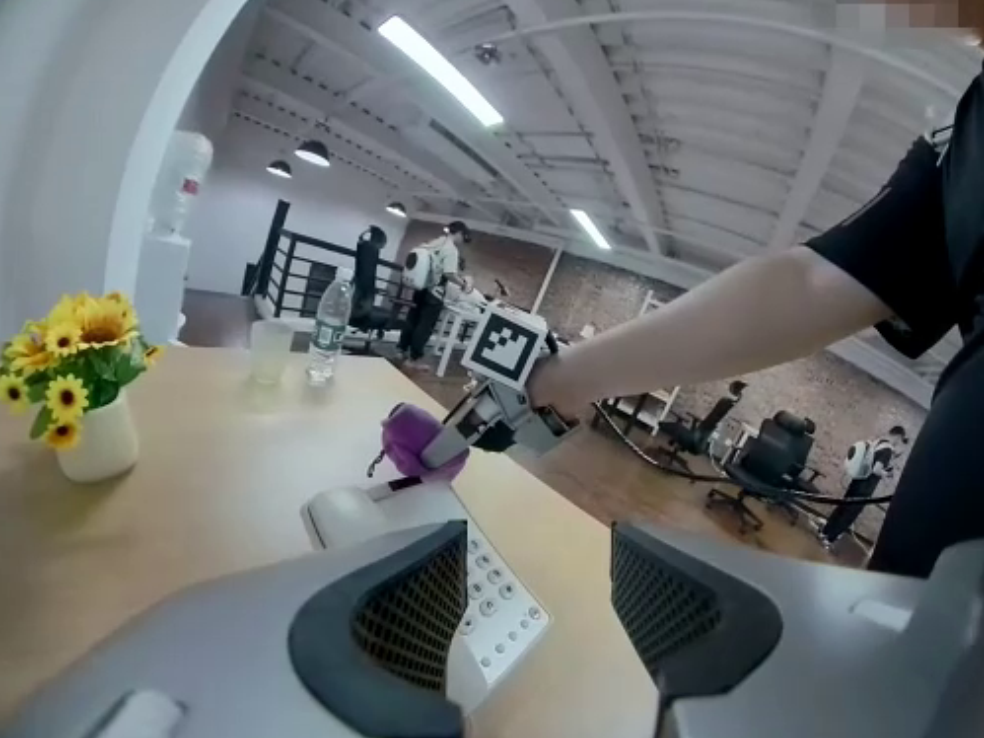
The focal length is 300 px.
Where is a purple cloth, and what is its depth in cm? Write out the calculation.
Position in the image: (409, 429)
Edges: (397, 469), (441, 425)
Size in the image = √((441 − 397)² + (469 − 425)²) = 62 px
Physical size ≈ 6.8 cm
Depth = focal length × physical size / size in the image = 300 × 6.8 / 62 = 32.9 cm
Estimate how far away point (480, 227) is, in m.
5.317
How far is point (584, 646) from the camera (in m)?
0.253
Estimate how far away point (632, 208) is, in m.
3.305
